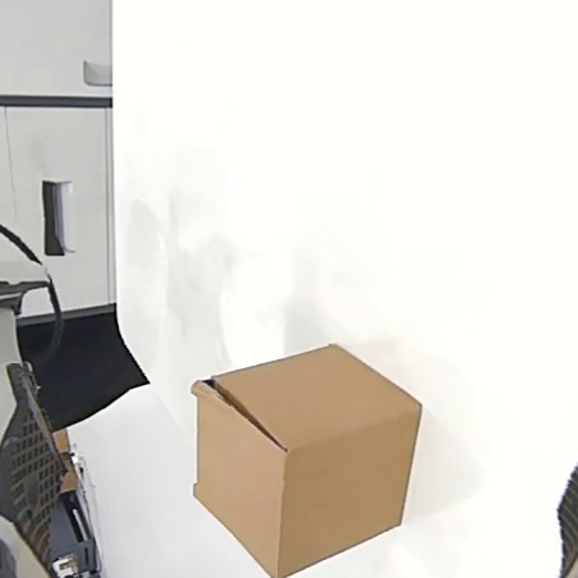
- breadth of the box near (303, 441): 5.0 inches.
